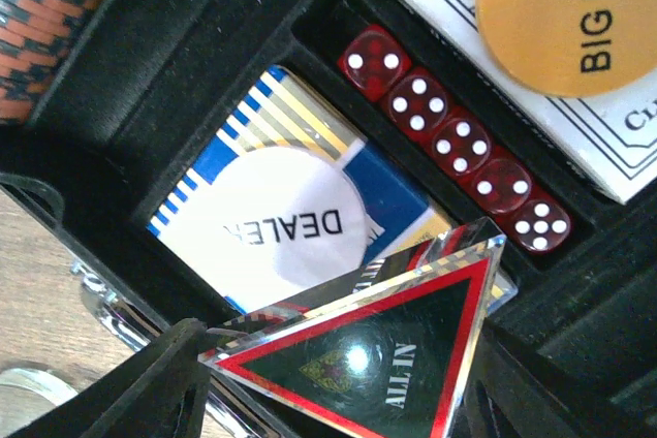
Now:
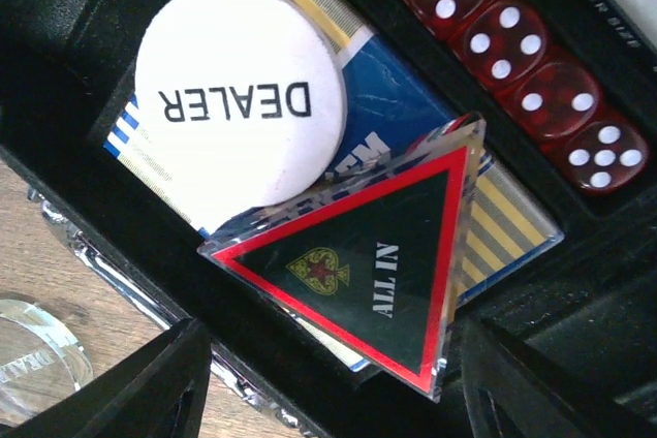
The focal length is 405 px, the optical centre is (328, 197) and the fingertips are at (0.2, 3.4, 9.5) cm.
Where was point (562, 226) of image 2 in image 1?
[516, 281]
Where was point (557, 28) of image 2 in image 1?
[497, 134]
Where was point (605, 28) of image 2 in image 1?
[531, 135]
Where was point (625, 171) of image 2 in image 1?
[557, 236]
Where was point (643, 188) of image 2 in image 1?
[571, 248]
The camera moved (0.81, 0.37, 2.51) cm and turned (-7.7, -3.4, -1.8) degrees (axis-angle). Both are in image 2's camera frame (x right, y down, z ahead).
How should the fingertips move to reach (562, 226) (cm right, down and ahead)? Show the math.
In image 1: (516, 281)
Lens distortion: small
With the camera's turn undone = (516, 281) rotated by (7.7, 3.4, 1.8) degrees = (540, 233)
Disparity in x = 540 - 562 = -22 px
Pixels from centre = 540 - 328 = 212 px
Depth = (focal length * move right - pixels from centre * move ahead) / disparity = (405 * 0.81 - 212 * 2.51) / (-22) = (328.05 - 532.12) / (-22) = -204.07 / (-22) = 9.3 cm
Right of the camera = (x - centre x) * depth / focal length = (562 - 328) * 9.3 / 405 = 5.4 cm
Down from the camera = (y - centre y) * depth / focal length = (226 - 197) * 9.3 / 405 = 0.7 cm
From the fingertips = (right, down, depth) - fingertips = (5.4, 0.7, 9.3) - (0.2, 3.4, 9.5) = (5.2, -2.7, -0.2) cm
Between the fingers? no
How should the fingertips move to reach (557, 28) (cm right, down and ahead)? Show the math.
In image 1: (497, 134)
Lens distortion: small
With the camera's turn undone = (497, 134) rotated by (7.7, 3.4, 1.8) degrees = (535, 80)
Disparity in y = 80 - 28 = 52 px
Pixels from centre = 80 - 197 = -117 px
Depth = (focal length * move down - pixels from centre * move ahead) / disparity = (405 * 0.37 - (-117) * 2.51) / 52 = (149.85 - (-293.67)) / 52 = 443.52 / 52 = 8.5 cm
Right of the camera = (x - centre x) * depth / focal length = (557 - 328) * 8.5 / 405 = 4.8 cm
Down from the camera = (y - centre y) * depth / focal length = (28 - 197) * 8.5 / 405 = -3.5 cm
From the fingertips = (right, down, depth) - fingertips = (4.8, -3.5, 8.5) - (0.2, 3.4, 9.5) = (4.6, -6.9, -1.0) cm
Between the fingers? no
